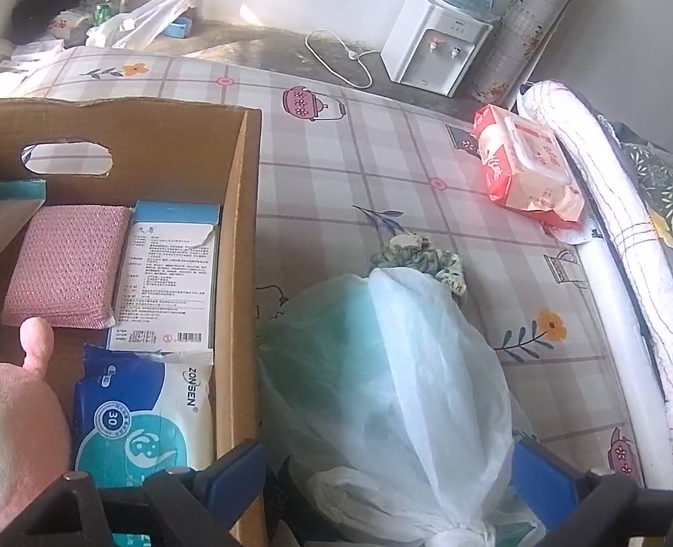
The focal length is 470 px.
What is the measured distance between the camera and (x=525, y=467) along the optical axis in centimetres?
12.1

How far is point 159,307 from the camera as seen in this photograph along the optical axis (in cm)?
28.4

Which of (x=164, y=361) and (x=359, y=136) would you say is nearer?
(x=164, y=361)

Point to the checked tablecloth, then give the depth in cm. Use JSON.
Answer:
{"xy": [360, 161], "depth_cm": 47.7}

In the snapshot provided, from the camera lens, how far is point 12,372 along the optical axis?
0.191 metres

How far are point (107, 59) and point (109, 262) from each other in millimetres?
361

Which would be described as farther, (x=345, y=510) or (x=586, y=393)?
(x=586, y=393)

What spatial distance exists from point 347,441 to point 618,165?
19.26 inches

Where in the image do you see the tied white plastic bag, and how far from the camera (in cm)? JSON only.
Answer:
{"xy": [385, 386], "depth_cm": 21.9}

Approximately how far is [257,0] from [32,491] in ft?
5.794

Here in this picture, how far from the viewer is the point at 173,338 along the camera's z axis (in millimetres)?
273

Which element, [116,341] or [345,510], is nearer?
[345,510]

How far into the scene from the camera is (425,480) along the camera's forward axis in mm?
199

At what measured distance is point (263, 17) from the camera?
1.581 metres

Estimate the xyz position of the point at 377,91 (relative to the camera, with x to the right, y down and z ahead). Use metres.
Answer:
(0.127, -0.640, 1.541)

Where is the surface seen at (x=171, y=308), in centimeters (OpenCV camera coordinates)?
(-10.6, 2.0, 28.7)

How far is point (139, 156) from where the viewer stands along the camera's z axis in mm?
305

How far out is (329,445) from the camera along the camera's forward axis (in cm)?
20.7

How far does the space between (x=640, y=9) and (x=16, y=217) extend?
84.27 inches

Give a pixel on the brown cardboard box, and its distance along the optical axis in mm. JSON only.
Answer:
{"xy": [238, 261], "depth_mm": 212}
